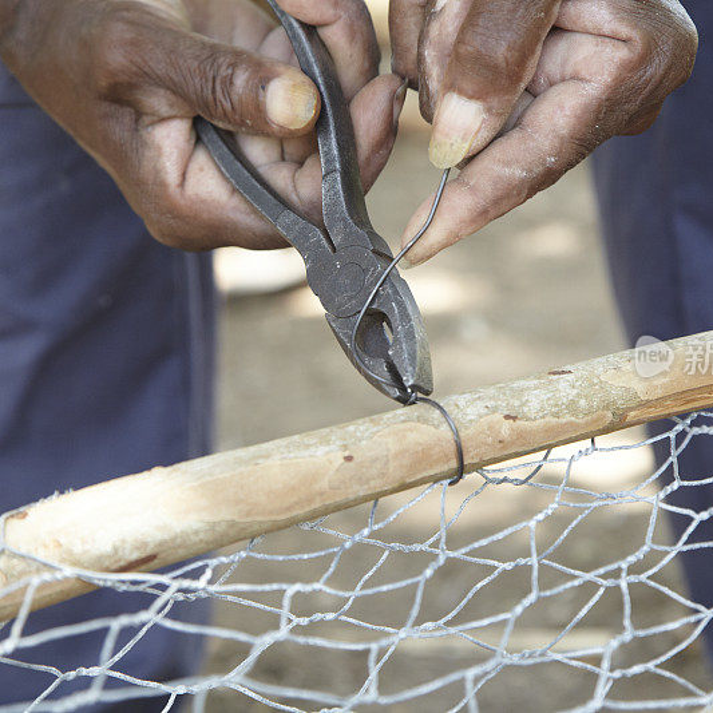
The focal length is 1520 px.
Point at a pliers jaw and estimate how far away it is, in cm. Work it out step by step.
Pixel: (388, 343)
Opposite edges: (373, 298), (410, 400)
Apparent size = sqrt((410 - 373)^2 + (400 - 298)^2) = 109 px
Actual size: about 4.0 cm
Depth = focal length * actual size / apparent size = 1520 * 4.0 / 109 = 55.8 cm
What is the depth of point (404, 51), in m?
0.636
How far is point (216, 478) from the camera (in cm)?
49.8
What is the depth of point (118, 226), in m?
0.819
